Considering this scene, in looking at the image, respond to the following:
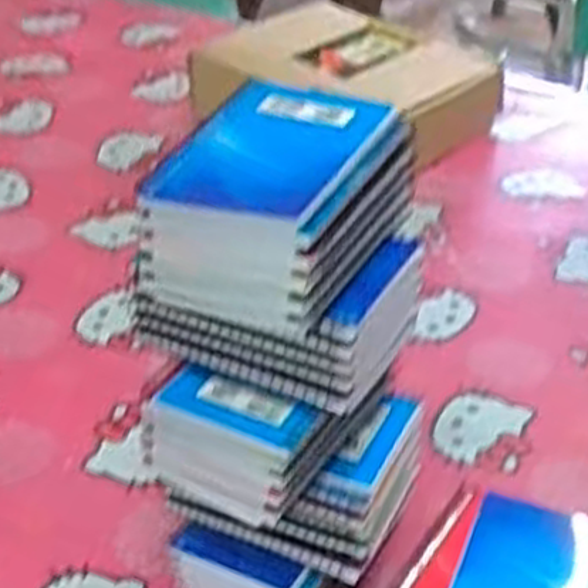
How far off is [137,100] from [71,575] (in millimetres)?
682

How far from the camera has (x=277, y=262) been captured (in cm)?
47.0

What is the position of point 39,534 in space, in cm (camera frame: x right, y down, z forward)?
(-16.9, 16.0, 69.0)

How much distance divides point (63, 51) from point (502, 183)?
23.54 inches

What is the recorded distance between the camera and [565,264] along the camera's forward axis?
0.93m

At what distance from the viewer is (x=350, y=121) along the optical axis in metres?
0.54

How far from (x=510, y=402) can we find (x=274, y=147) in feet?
1.18

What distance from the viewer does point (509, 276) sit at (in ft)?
3.03

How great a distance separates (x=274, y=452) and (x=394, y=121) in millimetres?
181

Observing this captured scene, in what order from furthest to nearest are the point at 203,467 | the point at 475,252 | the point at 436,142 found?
the point at 436,142 → the point at 475,252 → the point at 203,467

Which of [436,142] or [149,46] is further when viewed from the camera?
[149,46]

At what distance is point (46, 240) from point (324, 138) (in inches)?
20.33

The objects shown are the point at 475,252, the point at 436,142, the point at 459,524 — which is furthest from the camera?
the point at 436,142

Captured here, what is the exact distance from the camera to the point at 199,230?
48.3cm

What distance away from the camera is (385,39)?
1165mm

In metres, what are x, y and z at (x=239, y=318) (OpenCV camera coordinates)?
(-0.026, 0.012, 0.502)

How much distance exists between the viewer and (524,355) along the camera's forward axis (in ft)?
2.73

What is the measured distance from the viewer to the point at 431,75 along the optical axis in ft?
3.58

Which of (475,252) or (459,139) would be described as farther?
(459,139)

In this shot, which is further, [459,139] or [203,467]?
[459,139]

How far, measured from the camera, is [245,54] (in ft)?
3.71

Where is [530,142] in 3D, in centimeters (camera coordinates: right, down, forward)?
(26.3, -16.8, 114.4)

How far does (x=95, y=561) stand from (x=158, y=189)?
0.30 metres
